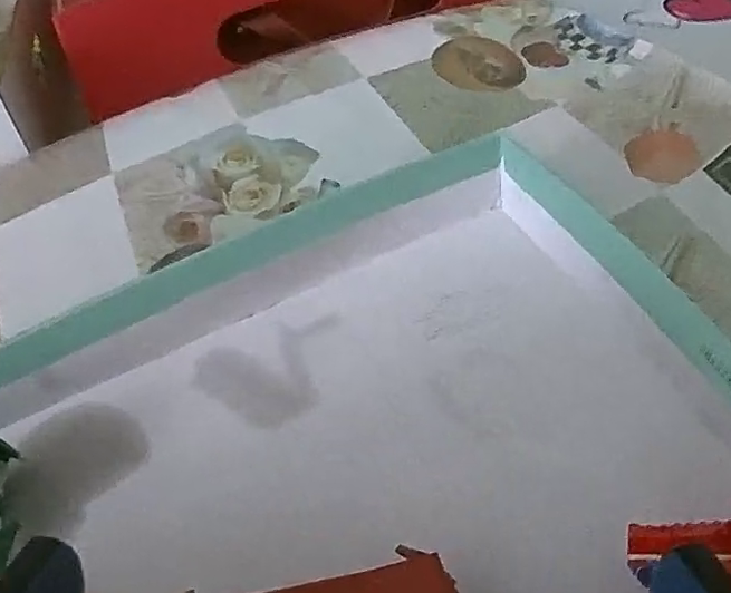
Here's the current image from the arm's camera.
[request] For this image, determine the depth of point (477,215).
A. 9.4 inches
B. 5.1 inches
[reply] A.
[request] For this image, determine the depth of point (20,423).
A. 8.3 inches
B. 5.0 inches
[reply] A.
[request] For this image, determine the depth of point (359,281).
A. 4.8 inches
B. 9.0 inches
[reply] B.
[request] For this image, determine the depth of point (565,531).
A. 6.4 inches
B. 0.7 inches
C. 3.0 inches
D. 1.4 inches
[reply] A.
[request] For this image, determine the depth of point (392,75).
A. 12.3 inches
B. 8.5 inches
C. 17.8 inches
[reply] A.
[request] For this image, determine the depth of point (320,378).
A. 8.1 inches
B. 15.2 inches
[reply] A.
